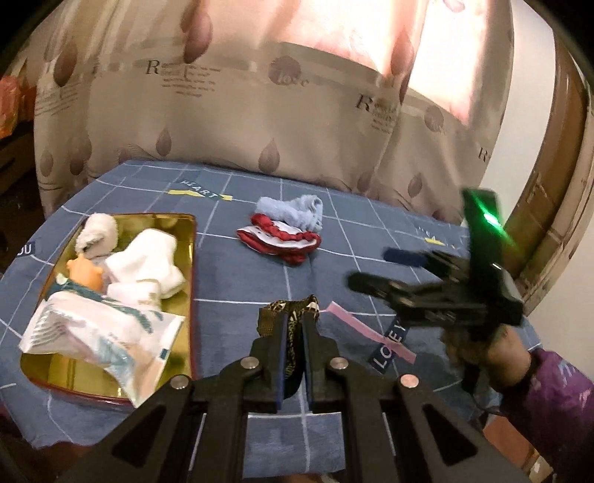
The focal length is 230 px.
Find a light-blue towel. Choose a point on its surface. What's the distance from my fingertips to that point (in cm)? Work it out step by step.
Where the fingertips would meet: pixel (292, 316), depth: about 13.1 cm
Light-blue towel: pixel (302, 212), depth: about 38.0 cm
Ahead = object depth - fingertip depth = 38.0 - 13.1 = 24.9 cm
Right of the fingertips: about 1.5 cm
Down from the fingertips: about -11.0 cm
Total distance = sqrt(ahead^2 + right^2 + down^2) = sqrt(24.9^2 + 1.5^2 + (-11.0)^2) = 27.3 cm
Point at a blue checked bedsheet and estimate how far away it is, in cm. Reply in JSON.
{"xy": [296, 440], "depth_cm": 14.6}
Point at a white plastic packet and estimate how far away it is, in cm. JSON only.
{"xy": [126, 334], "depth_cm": 11.8}
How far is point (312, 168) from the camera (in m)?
0.559
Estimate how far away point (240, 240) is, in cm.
34.3
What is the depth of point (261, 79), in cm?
39.0
